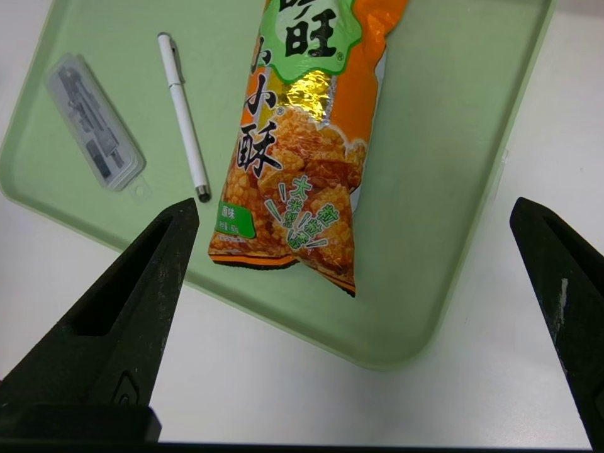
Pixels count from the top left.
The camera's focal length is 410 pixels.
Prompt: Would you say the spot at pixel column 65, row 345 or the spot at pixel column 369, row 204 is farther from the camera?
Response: Probably the spot at pixel column 369, row 204.

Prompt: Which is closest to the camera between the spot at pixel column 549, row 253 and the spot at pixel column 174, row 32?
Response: The spot at pixel column 549, row 253, I think.

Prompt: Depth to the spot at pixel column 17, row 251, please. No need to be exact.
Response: It's roughly 0.35 metres from the lens.

